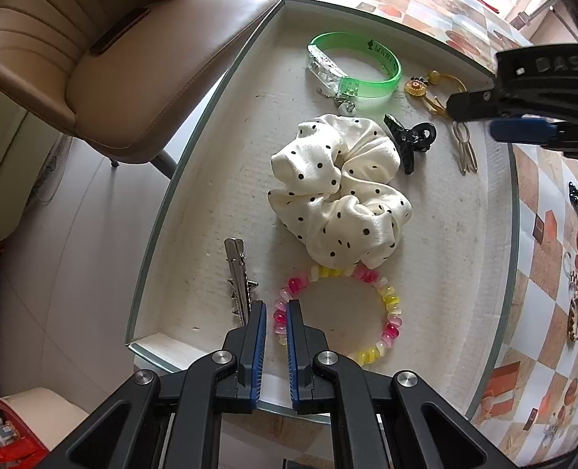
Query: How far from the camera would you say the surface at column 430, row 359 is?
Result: 13.7 cm
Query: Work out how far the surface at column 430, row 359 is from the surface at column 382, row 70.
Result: 22.4 cm
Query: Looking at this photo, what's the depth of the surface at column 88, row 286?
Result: 70.3 cm
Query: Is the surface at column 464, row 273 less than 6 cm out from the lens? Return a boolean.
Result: False
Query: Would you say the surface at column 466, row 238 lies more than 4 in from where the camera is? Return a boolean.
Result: True
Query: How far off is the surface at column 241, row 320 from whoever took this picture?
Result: 13.7 cm
